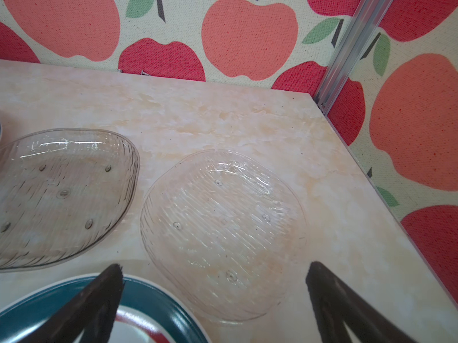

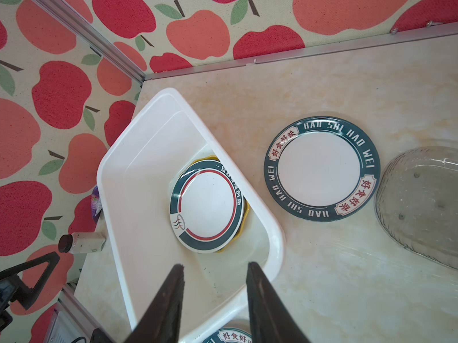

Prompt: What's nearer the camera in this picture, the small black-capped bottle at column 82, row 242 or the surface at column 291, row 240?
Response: Comparing the small black-capped bottle at column 82, row 242 and the surface at column 291, row 240, the smaller distance from the camera belongs to the surface at column 291, row 240.

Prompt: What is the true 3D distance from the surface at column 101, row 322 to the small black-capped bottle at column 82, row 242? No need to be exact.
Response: Taking depth into account, the surface at column 101, row 322 and the small black-capped bottle at column 82, row 242 are 20 cm apart.

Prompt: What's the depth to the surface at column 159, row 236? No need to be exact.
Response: The surface at column 159, row 236 sits 39 cm from the camera.

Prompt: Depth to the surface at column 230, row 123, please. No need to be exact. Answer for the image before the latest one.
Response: The surface at column 230, row 123 is at a depth of 32 cm.

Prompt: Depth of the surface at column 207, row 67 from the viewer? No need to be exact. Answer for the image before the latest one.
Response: The picture puts the surface at column 207, row 67 at a depth of 40 cm.

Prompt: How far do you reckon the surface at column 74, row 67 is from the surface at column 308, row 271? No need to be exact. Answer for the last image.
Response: The direct distance between the surface at column 74, row 67 and the surface at column 308, row 271 works out to 78 cm.

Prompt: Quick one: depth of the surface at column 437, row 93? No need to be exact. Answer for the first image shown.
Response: In camera coordinates, the surface at column 437, row 93 has a depth of 29 cm.

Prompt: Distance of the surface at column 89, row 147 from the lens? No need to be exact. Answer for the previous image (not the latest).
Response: The depth of the surface at column 89, row 147 is 22 cm.

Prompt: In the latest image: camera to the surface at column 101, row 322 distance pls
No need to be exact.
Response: The surface at column 101, row 322 has a depth from the camera of 49 cm.

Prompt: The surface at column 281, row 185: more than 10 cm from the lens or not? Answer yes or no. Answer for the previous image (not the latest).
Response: Yes

